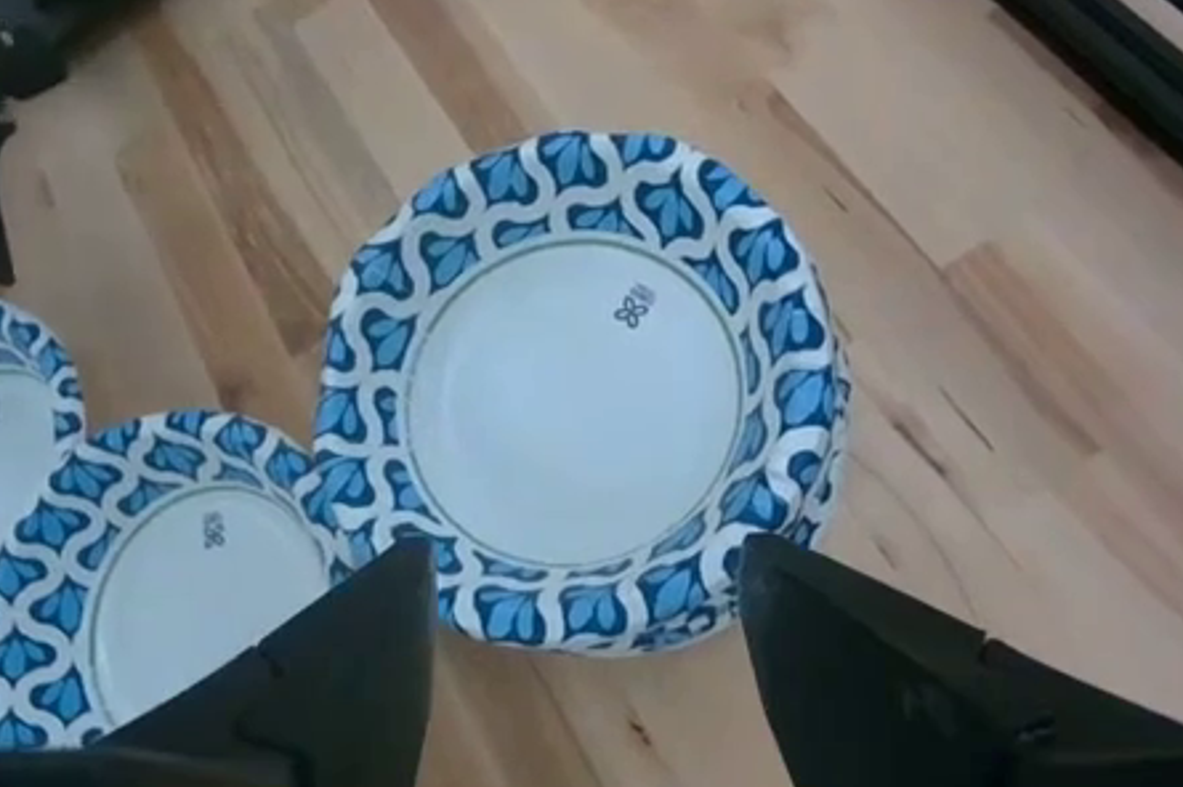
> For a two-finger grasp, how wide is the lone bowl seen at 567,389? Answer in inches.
Approximately 7.2 in
